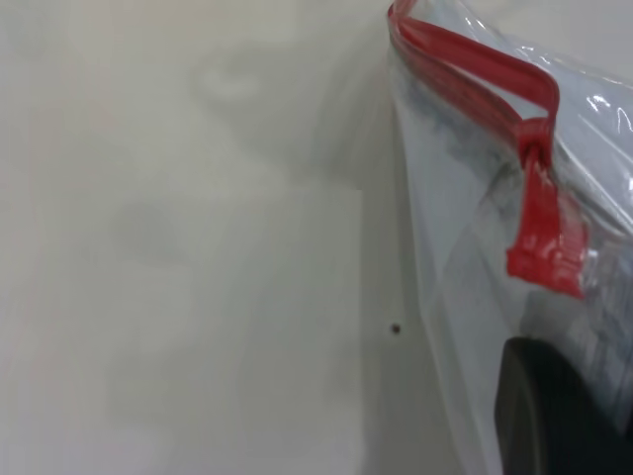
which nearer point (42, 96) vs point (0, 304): point (0, 304)
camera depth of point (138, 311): 269 mm
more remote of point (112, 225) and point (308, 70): point (308, 70)
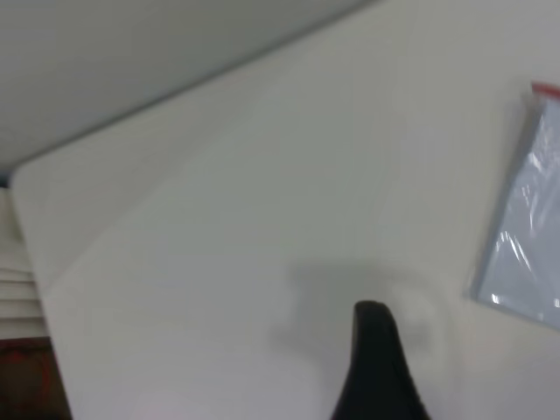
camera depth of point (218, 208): 621 mm
